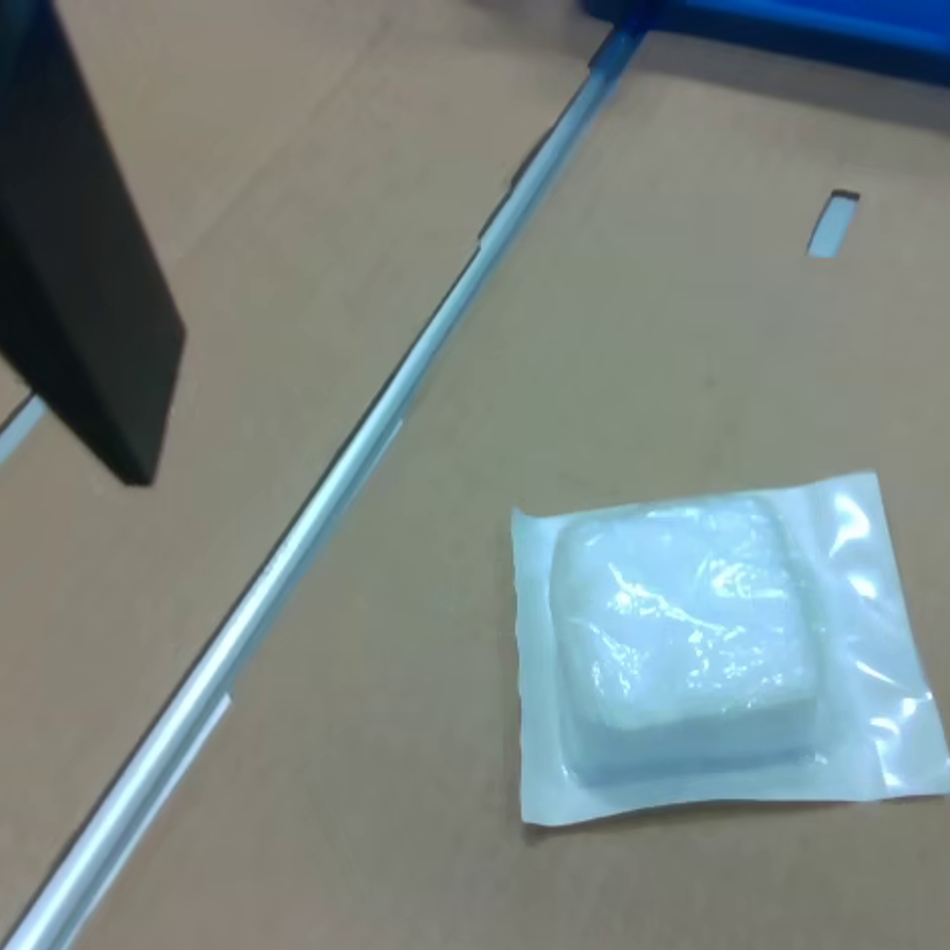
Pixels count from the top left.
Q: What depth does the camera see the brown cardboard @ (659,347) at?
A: 12.6 in
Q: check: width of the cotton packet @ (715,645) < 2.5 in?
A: no
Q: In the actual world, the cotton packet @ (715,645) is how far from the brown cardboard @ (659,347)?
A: 4.1 in
